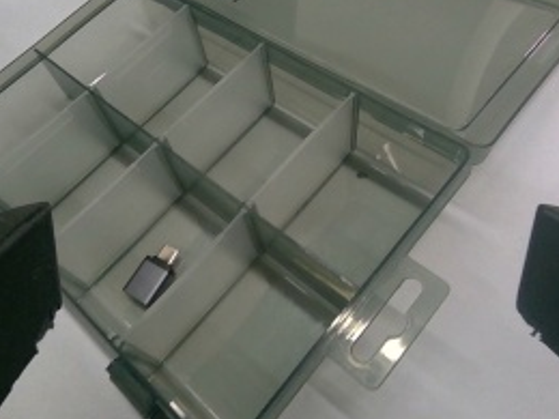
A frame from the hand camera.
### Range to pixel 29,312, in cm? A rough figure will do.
7 cm.

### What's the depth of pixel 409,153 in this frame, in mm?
215 mm.

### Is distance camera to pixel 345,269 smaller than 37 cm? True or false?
True.

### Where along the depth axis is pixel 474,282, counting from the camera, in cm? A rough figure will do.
19 cm.

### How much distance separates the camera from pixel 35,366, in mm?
190 mm.

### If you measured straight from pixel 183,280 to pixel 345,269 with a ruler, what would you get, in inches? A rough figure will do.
3 in.

